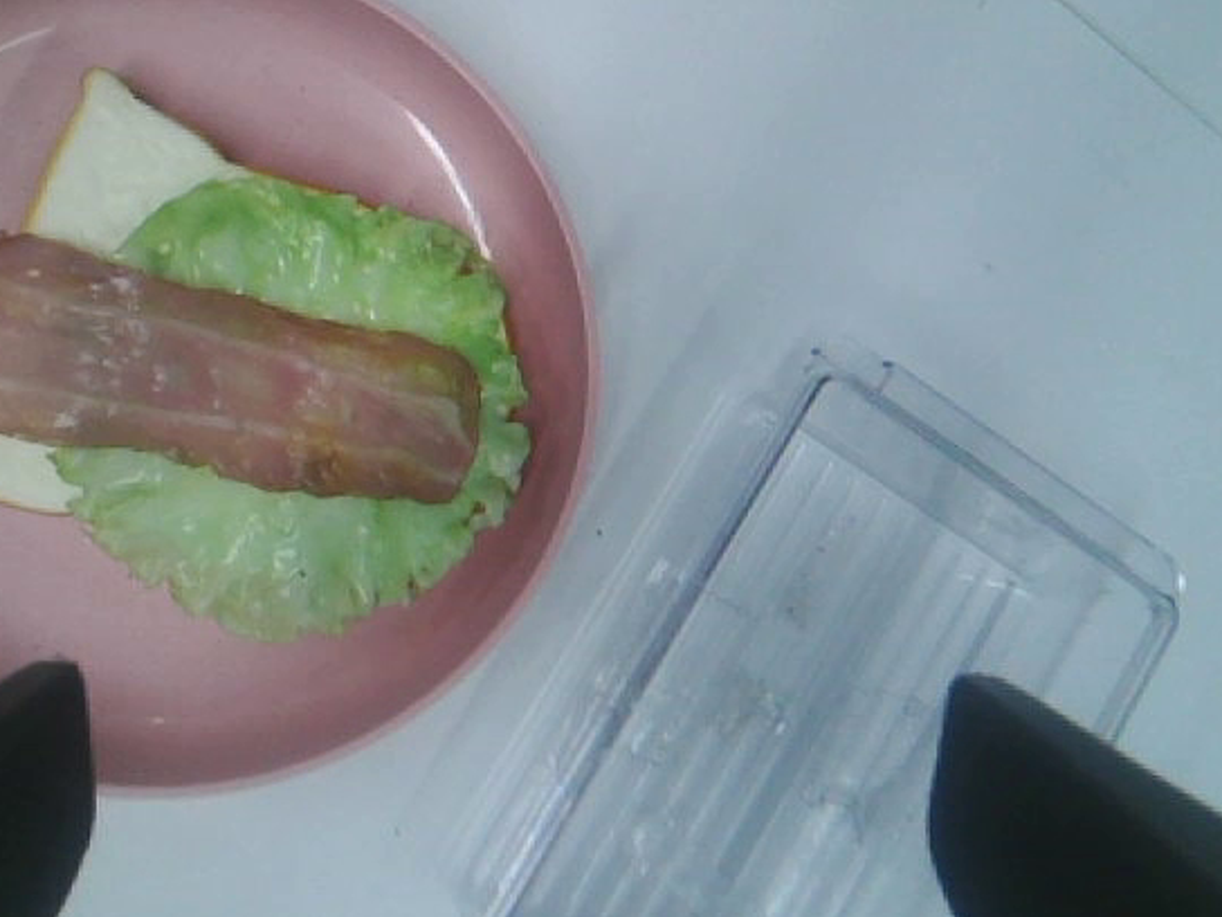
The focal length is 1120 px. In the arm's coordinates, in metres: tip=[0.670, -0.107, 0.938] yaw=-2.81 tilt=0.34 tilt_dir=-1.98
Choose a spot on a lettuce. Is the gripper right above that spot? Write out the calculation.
Lettuce: pixel (277, 565)
Going straight down, the gripper lands at: (352, 507)
Error right in the picture ≈ -0.018 m
Error up in the picture ≈ -0.014 m
Picture right, in the arm's axes = (cos(yaw), sin(yaw)) = (cos(-2.81), sin(-2.81)) = (-0.946, -0.326)
Picture up, in the arm's axes = (-sin(yaw), cos(yaw)) = (0.326, -0.946)
Move = error right × picture right + error up × picture up = -0.018 × (-0.946, -0.326) + (-0.014) × (0.326, -0.946) = (0.012, 0.019) m
Goal = tip + move = (0.670, -0.107) + (0.012, 0.019) = (0.682, -0.088) m
Distance to move = √(0.012² + 0.019²) = 0.022 m
Lined up (within 0.02 m)? 0.022 ≥ 0.02, so no
